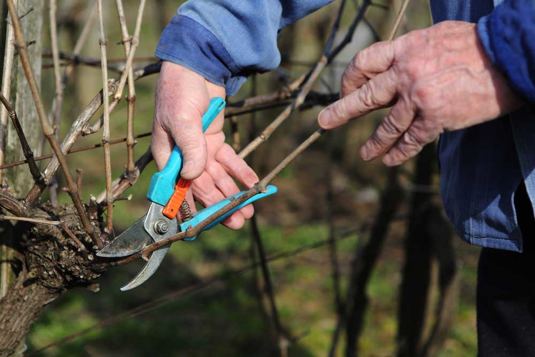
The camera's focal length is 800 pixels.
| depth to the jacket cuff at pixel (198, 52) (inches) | 30.0 |
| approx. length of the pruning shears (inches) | 8.0 |
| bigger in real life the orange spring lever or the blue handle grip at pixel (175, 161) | blue handle grip |
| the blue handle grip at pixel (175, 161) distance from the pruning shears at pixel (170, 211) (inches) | 1.9 |
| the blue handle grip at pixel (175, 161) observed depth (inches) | 29.8 |
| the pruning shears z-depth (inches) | 30.2 |
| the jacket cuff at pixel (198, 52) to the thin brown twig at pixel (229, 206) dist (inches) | 6.0 |
